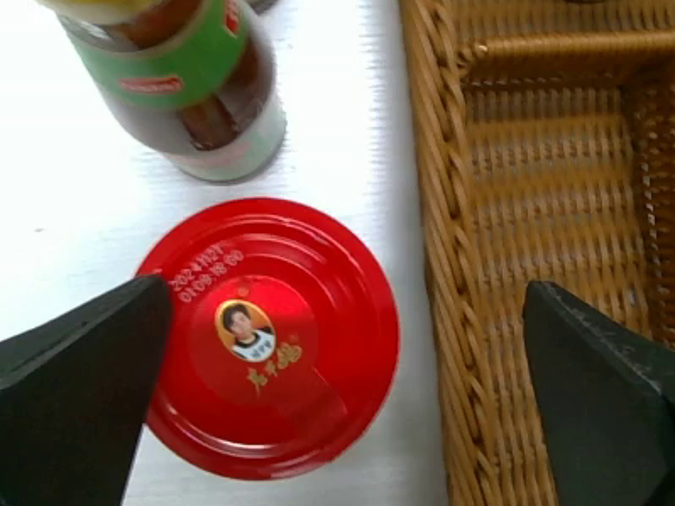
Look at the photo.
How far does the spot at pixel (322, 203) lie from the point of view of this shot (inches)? About 11.4 inches.
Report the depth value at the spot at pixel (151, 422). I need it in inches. About 5.9 inches.
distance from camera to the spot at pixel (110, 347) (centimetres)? About 12.2 centimetres.
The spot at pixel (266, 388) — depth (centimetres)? About 14.8 centimetres.
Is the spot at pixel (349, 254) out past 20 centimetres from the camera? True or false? False.
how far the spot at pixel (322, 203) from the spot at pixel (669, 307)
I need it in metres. About 0.152 metres.
